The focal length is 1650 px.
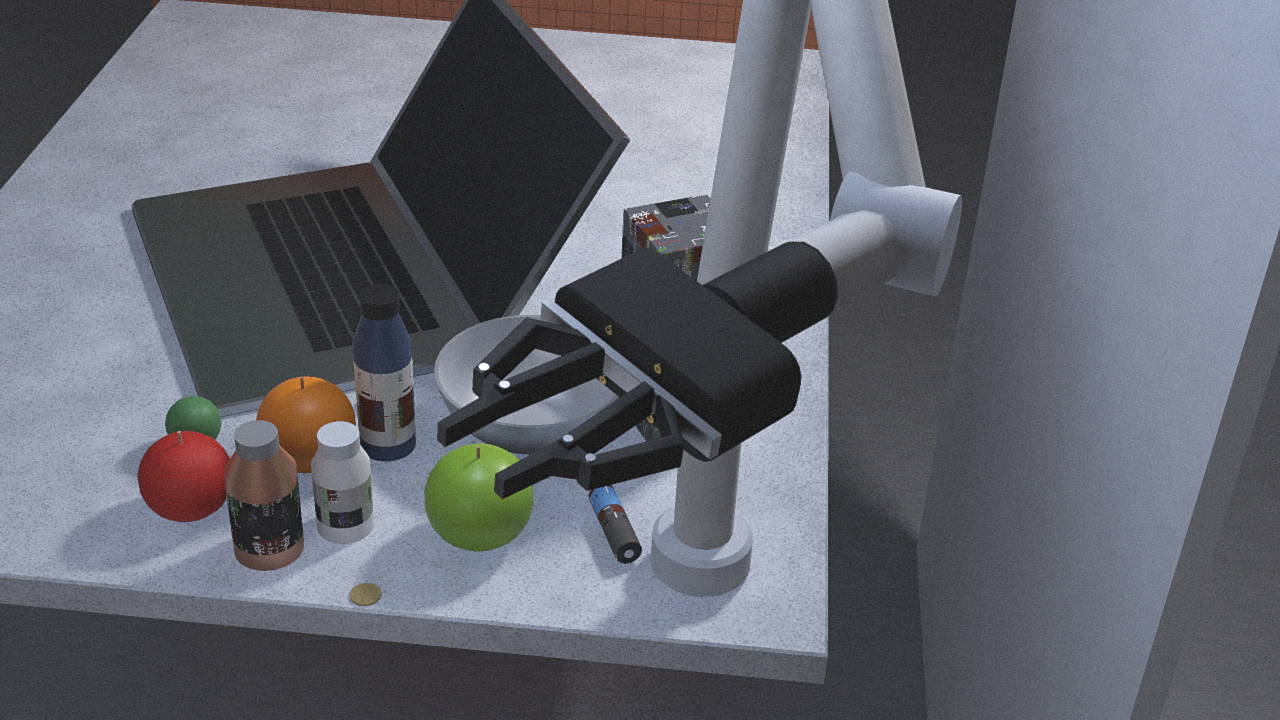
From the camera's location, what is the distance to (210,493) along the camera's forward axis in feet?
3.965

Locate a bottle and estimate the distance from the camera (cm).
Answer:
(263, 499), 115.9 cm

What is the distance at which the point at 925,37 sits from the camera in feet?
12.894

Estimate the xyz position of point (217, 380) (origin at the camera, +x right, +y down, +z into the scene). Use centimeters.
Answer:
(-34.8, 1.7, 136.3)

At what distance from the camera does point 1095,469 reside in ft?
4.315

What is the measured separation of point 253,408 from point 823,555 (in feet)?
1.568

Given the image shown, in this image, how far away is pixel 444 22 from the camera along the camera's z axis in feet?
6.543

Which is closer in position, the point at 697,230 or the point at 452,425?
the point at 452,425

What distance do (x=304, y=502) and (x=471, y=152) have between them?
41.4 centimetres

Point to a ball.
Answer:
(193, 417)

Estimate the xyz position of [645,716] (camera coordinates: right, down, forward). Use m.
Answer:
(0.007, 0.461, 2.139)

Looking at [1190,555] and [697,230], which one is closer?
[1190,555]

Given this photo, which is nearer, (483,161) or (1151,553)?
(1151,553)

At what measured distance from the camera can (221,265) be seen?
150.7 cm

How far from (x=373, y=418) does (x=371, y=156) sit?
1.662 feet

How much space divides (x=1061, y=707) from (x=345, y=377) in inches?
25.64

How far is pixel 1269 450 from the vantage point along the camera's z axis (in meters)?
2.658

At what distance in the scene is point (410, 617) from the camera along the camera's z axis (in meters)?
1.167

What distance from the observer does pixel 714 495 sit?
1154 millimetres
